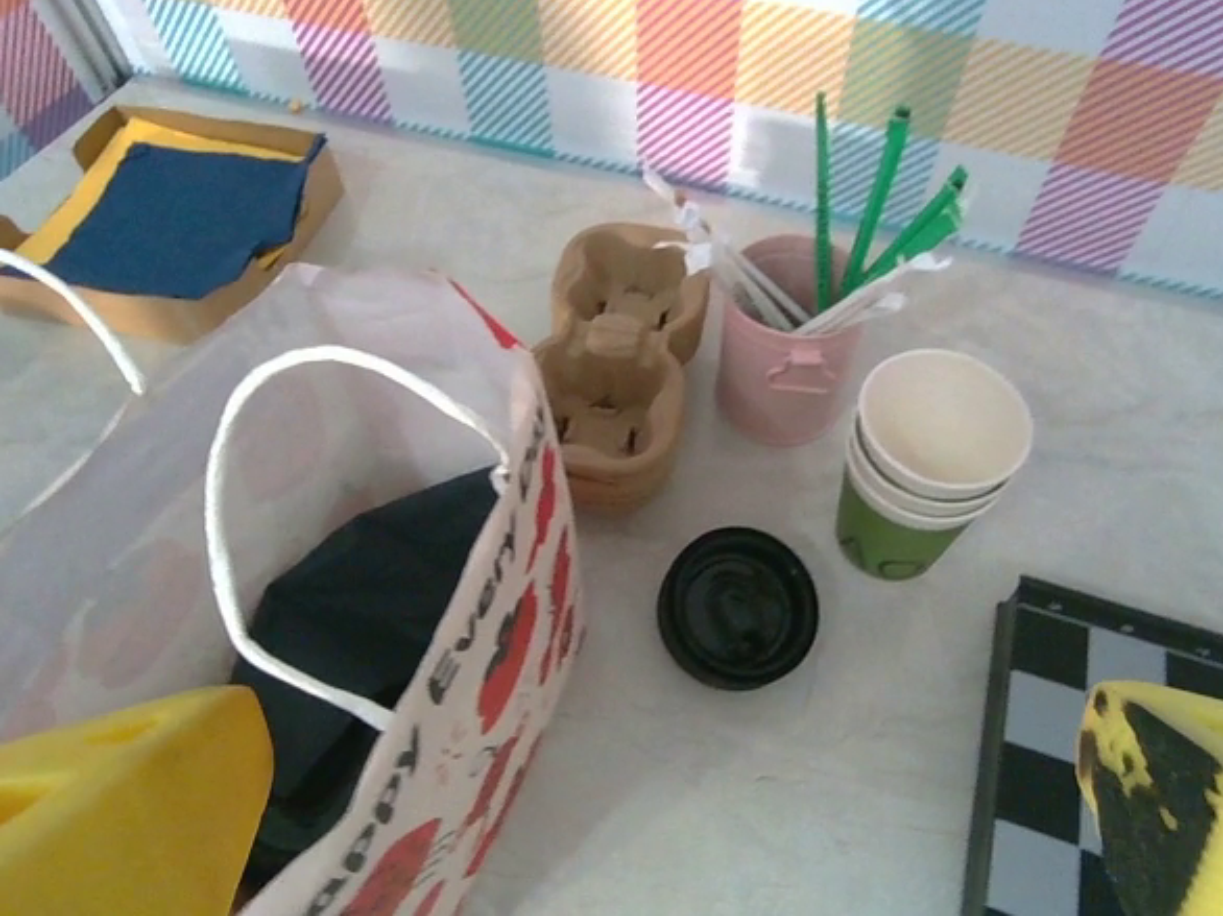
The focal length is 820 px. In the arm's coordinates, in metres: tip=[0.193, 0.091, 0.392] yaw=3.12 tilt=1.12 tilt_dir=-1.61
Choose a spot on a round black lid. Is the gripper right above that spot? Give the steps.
Round black lid: pixel (737, 608)
Spot straight below the gripper: below the image
Offset right in the image ≈ 0.052 m
Offset up in the image ≈ 0.177 m
Image right, in the arm's axes = (cos(yaw), sin(yaw)) = (cos(3.12), sin(3.12)) = (-1.000, 0.022)
Image up, in the arm's axes = (-sin(yaw), cos(yaw)) = (-0.022, -1.000)
Move = offset right × image right + offset up × image up = 0.052 × (-1.000, 0.022) + 0.177 × (-0.022, -1.000) = (-0.056, -0.176) m
Target = tip + move = (0.193, 0.091) + (-0.056, -0.176) = (0.137, -0.085) m
Length of the move = √((-0.056)² + (-0.176)²) = 0.185 m
Lined up (within 0.02 m)? 0.185 ≥ 0.02, so no
